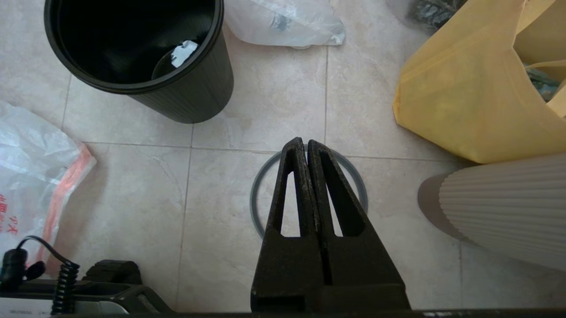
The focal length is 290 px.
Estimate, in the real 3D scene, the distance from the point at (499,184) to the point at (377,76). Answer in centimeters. approximately 36.0 centimeters
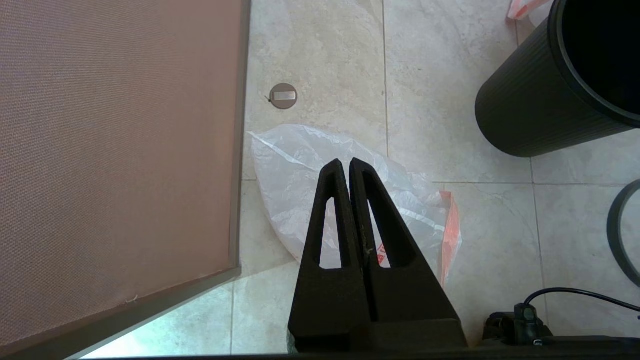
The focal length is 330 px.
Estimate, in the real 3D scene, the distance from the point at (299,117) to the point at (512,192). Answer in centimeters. approximately 47.5 centimeters
